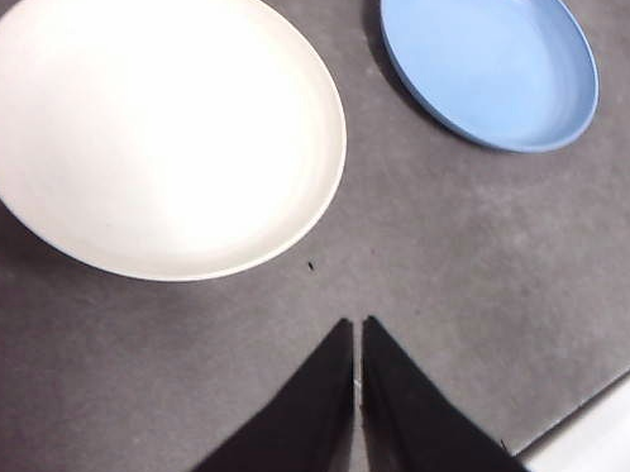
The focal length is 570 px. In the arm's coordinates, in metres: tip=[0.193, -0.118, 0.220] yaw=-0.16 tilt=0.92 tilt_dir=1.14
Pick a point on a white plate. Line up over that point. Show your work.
White plate: at (156, 120)
Where the gripper would land: (225, 444)
Offset right in the picture ≈ -0.062 m
Offset up in the picture ≈ 0.172 m
Picture right, in the arm's axes = (cos(yaw), sin(yaw)) = (cos(-0.16), sin(-0.16)) = (0.987, -0.159)
Picture up, in the arm's axes = (-sin(yaw), cos(yaw)) = (0.159, 0.987)
Move = offset right · picture right + offset up · picture up = -0.062 · (0.987, -0.159) + 0.172 · (0.159, 0.987) = (-0.034, 0.180) m
Goal = tip + move = (0.193, -0.118) + (-0.034, 0.180) = (0.159, 0.062) m
Distance to move = √((-0.034)² + 0.180²) = 0.183 m
Lined up before the move (within 0.02 m)? 0.183 ≥ 0.02, so no
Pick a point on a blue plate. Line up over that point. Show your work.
Blue plate: at (491, 51)
Where the gripper would land: (225, 444)
Offset right in the picture ≈ 0.182 m
Offset up in the picture ≈ 0.306 m
Picture right, in the arm's axes = (cos(yaw), sin(yaw)) = (cos(-0.16), sin(-0.16)) = (0.987, -0.159)
Picture up, in the arm's axes = (-sin(yaw), cos(yaw)) = (0.159, 0.987)
Move = offset right · picture right + offset up · picture up = 0.182 · (0.987, -0.159) + 0.306 · (0.159, 0.987) = (0.228, 0.273) m
Goal = tip + move = (0.193, -0.118) + (0.228, 0.273) = (0.421, 0.155) m
Distance to move = √(0.228² + 0.273²) = 0.356 m
Lined up before the move (within 0.02 m)? 0.356 ≥ 0.02, so no
